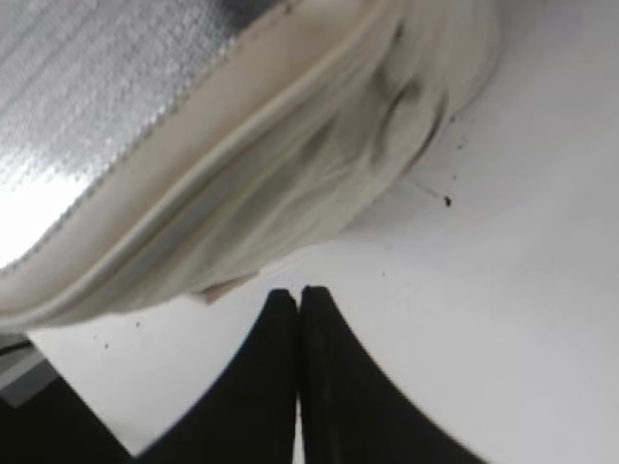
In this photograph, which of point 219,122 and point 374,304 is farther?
point 374,304

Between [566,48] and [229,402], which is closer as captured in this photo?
[229,402]

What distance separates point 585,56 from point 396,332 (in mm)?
116

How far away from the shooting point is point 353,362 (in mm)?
89

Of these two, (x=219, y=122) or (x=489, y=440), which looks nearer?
(x=219, y=122)

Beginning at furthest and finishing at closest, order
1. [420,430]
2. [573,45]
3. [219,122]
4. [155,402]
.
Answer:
[155,402] > [573,45] > [219,122] > [420,430]

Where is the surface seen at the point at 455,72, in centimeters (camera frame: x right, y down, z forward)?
(5.0, -5.4, 19.3)

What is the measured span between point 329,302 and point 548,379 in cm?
12.6

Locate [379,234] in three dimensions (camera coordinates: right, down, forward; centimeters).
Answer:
(2.7, 0.1, 21.6)

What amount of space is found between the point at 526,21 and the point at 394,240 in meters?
0.09

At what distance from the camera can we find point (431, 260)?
0.21 metres

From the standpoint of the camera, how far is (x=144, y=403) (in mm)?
273

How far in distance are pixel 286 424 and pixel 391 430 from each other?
1.3 cm

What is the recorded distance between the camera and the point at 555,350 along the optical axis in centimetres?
19.7

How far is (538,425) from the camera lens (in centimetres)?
20.3

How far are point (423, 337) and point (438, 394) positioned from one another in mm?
22

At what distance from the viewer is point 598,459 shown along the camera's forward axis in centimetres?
19.7

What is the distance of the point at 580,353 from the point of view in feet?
0.64

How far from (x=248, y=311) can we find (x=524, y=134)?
0.13 meters

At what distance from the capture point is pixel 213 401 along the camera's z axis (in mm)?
79

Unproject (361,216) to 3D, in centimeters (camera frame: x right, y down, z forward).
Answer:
(2.0, -0.6, 21.8)

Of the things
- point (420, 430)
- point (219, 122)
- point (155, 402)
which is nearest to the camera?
point (420, 430)

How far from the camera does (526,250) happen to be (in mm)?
197
